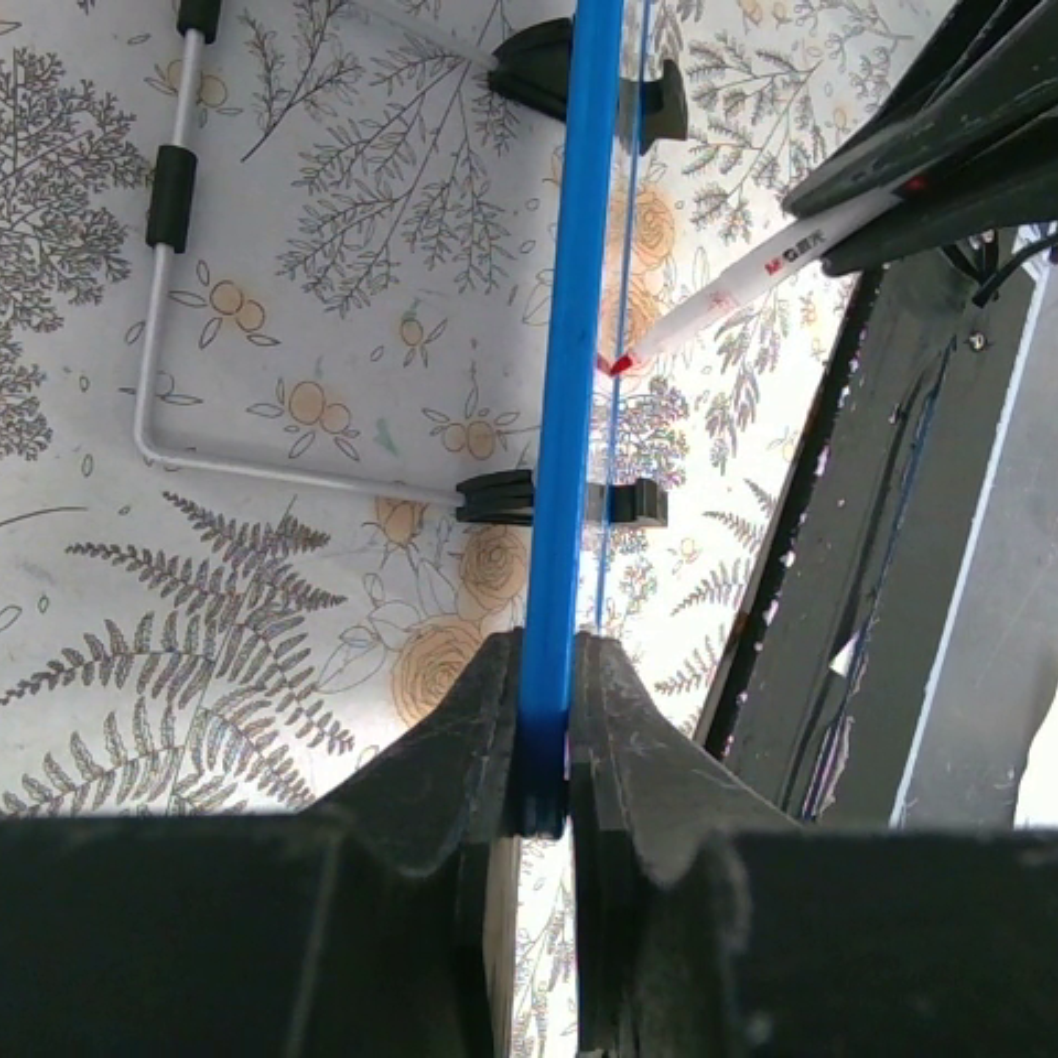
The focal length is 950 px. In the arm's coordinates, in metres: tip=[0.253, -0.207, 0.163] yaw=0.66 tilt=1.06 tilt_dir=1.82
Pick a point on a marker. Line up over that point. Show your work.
Marker: pixel (816, 232)
Spot straight below the gripper: (253, 626)
Error right in the picture ≈ 0.086 m
Error up in the picture ≈ 0.094 m
Picture right, in the arm's axes = (cos(yaw), sin(yaw)) = (cos(0.66), sin(0.66)) = (0.790, 0.613)
Picture up, in the arm's axes = (-sin(yaw), cos(yaw)) = (-0.613, 0.790)
Move = error right × picture right + error up × picture up = 0.086 × (0.790, 0.613) + 0.094 × (-0.613, 0.790) = (0.010, 0.127) m
New position = tip + move = (0.253, -0.207) + (0.010, 0.127) = (0.263, -0.080) m
Distance to move = √(0.010² + 0.127²) = 0.127 m
Lined up before moving (within 0.02 m)? 0.127 ≥ 0.02, so no
